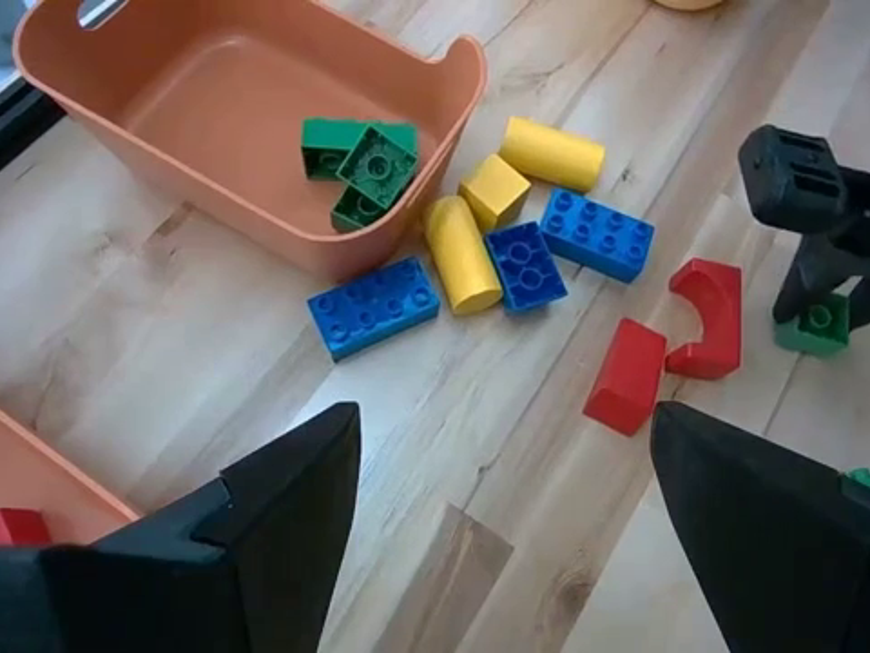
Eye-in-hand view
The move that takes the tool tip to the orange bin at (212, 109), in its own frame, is 15.9 centimeters left, 6.1 centimeters up and 28.9 centimeters forward.
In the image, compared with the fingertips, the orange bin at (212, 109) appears higher.
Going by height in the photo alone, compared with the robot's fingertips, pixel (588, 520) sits lower.
